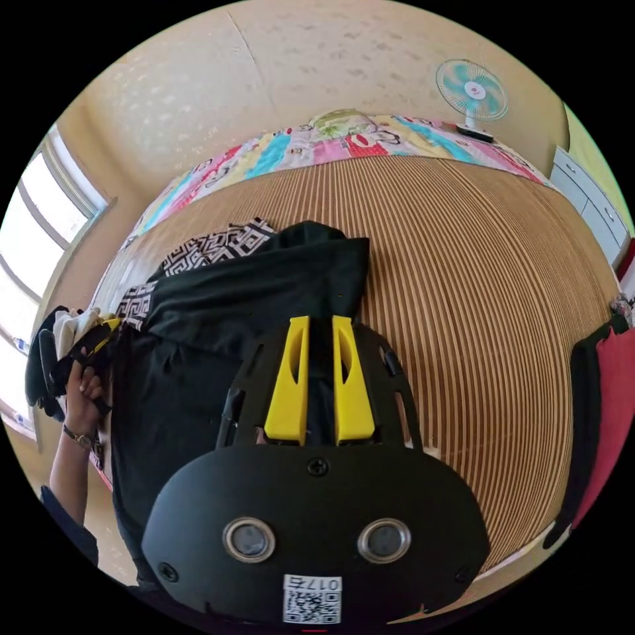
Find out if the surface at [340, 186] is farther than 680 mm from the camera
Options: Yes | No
No
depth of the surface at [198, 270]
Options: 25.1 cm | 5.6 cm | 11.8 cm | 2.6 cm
25.1 cm
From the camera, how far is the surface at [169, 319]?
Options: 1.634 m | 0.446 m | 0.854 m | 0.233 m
0.233 m
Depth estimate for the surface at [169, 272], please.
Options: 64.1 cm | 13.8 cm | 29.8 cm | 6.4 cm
29.8 cm
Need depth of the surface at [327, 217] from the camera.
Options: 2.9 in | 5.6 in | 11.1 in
11.1 in
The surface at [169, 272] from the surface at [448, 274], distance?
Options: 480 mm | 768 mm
480 mm
